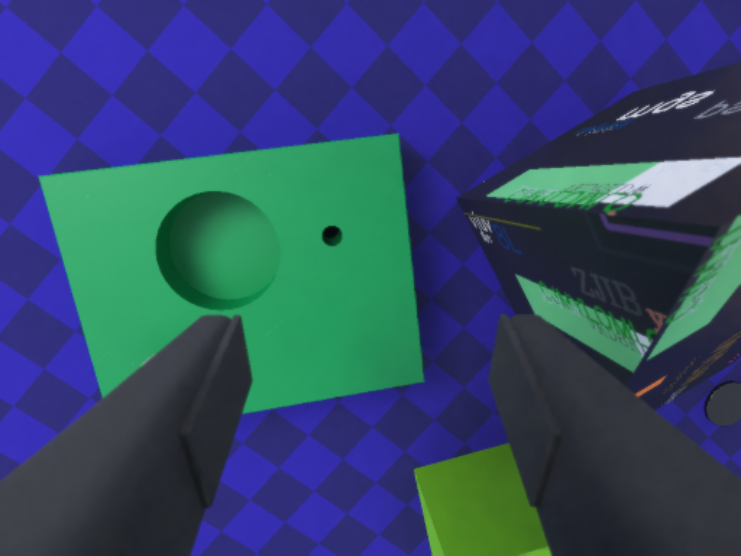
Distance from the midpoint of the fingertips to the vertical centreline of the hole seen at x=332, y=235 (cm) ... 1.4 centimetres
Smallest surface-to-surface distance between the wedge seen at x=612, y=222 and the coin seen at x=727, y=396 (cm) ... 0.6 centimetres
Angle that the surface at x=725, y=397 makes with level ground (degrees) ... 0°
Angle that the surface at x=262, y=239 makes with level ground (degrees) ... 0°
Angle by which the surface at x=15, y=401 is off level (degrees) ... 0°
